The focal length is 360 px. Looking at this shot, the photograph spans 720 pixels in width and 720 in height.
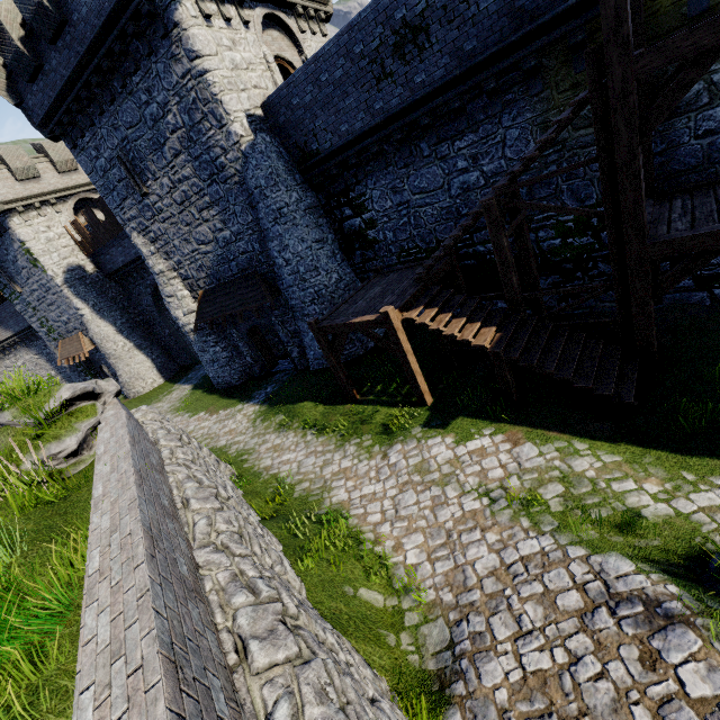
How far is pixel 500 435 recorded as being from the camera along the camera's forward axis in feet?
27.2

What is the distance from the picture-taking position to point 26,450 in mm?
6715

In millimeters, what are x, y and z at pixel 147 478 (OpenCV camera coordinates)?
(-2892, 1619, 4910)

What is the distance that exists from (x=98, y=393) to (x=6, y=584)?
5.35 m

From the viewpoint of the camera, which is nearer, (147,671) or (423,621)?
(147,671)

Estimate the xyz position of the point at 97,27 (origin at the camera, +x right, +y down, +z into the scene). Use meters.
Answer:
(-8.81, -11.15, 12.07)

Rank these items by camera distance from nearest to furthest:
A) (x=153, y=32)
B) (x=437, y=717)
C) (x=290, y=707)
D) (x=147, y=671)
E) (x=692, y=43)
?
(x=147, y=671) → (x=290, y=707) → (x=437, y=717) → (x=692, y=43) → (x=153, y=32)

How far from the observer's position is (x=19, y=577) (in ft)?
12.1

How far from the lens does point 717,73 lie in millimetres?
7508

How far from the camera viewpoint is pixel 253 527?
626 cm

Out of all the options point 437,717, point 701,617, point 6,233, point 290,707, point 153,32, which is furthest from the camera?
point 6,233

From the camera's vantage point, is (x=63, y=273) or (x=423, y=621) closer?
(x=423, y=621)

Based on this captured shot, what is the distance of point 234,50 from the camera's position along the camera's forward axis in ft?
41.8

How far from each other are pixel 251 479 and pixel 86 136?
16665mm

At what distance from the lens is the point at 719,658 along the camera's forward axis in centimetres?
363

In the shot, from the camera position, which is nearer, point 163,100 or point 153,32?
point 153,32

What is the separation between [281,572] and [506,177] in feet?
30.1

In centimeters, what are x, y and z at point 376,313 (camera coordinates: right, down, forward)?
(45, -130, 1001)

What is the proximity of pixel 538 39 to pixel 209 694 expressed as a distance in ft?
41.2

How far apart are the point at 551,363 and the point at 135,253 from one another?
25301 mm

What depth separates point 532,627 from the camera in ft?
15.9

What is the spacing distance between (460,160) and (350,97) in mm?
4047

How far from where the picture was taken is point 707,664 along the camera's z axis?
3645 mm
